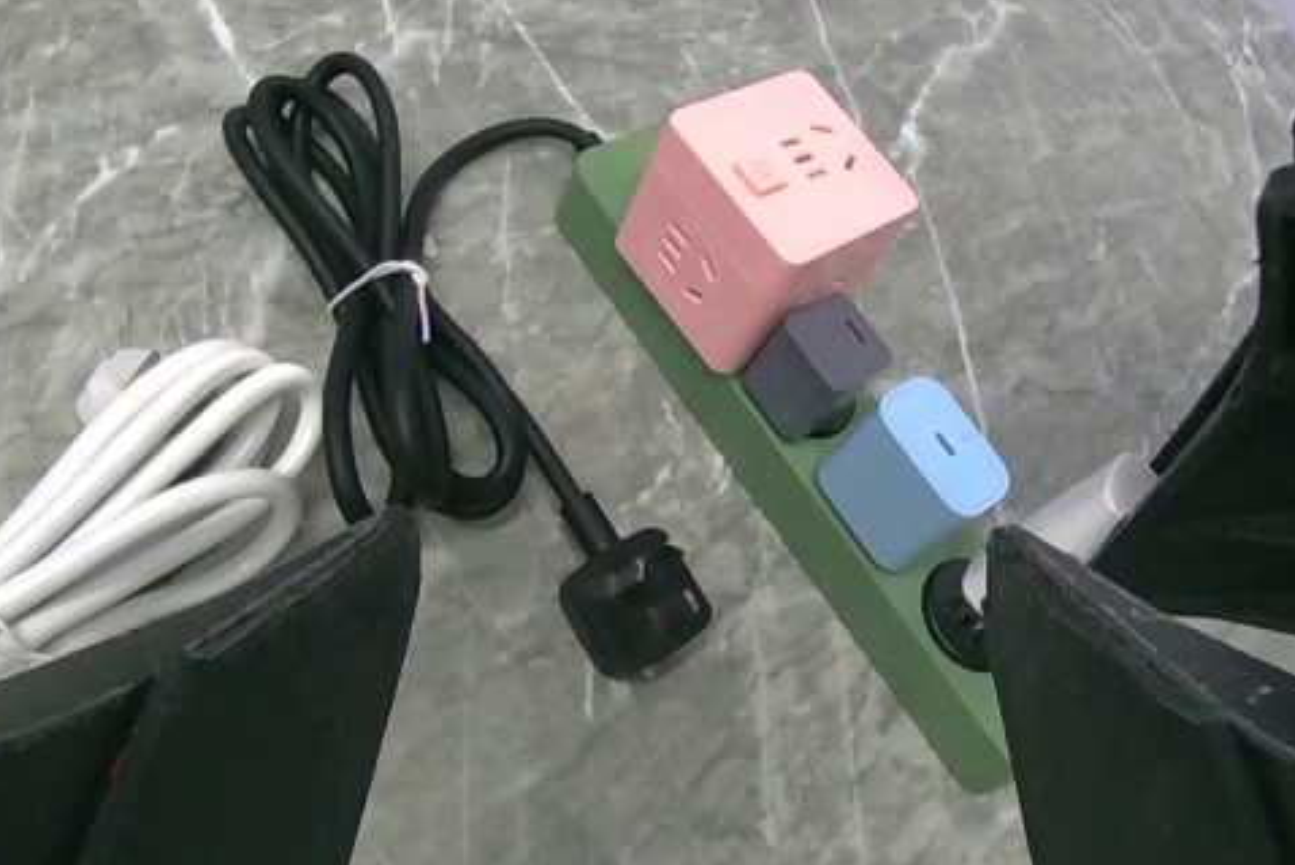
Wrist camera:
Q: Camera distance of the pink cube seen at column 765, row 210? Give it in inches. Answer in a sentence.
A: The z-distance from the camera to the pink cube seen at column 765, row 210 is 11.6 inches.
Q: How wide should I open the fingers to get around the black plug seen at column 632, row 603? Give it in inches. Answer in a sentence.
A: The black plug seen at column 632, row 603 measures 1.4 inches across.
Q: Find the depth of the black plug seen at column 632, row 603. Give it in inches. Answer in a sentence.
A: The black plug seen at column 632, row 603 is at a depth of 11.7 inches.
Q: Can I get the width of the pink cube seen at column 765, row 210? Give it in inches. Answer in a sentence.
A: The pink cube seen at column 765, row 210 measures 3.2 inches across.
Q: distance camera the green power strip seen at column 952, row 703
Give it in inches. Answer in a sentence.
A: Along the camera's viewing axis, the green power strip seen at column 952, row 703 is 12.6 inches out.
